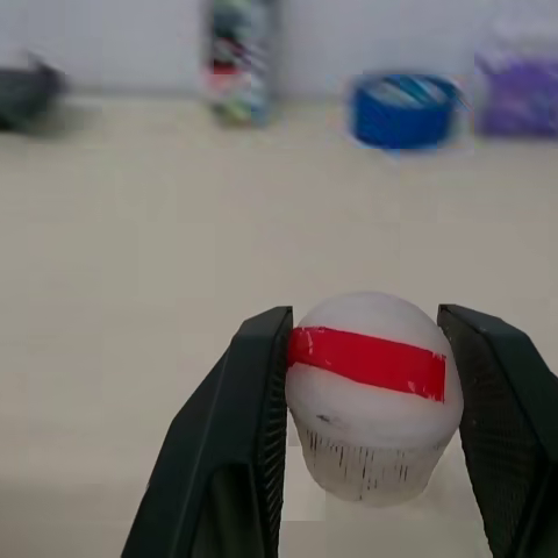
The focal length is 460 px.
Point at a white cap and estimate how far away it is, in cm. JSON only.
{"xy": [373, 391], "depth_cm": 7.4}
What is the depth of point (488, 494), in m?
0.073
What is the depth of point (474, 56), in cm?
52.7
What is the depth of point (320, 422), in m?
0.077
